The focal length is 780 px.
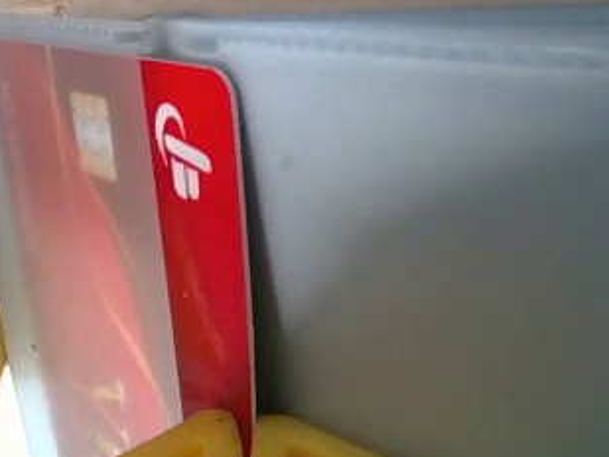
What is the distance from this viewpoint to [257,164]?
0.08 meters

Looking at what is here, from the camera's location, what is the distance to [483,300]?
0.228 ft

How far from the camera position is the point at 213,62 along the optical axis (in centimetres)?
7.9

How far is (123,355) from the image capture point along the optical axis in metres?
0.11

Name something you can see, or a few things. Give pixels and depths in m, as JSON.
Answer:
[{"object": "red card", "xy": [200, 257], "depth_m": 0.088}]

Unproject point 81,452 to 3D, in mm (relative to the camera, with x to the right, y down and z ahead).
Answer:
(-37, 37, 130)

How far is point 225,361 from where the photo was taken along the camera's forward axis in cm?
9.0

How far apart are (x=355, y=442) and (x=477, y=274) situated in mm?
26

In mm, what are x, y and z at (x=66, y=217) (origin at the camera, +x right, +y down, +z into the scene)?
(-34, -2, 110)

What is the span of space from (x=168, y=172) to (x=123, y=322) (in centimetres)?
2.8

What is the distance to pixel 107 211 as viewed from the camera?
101 mm

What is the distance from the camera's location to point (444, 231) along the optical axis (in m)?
0.07

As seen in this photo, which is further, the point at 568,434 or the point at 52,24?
the point at 52,24

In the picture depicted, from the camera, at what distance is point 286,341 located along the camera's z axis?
0.09 meters

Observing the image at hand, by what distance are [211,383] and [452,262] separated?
37mm

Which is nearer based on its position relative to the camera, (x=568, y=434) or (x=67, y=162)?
(x=568, y=434)

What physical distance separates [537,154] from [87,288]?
0.232 feet
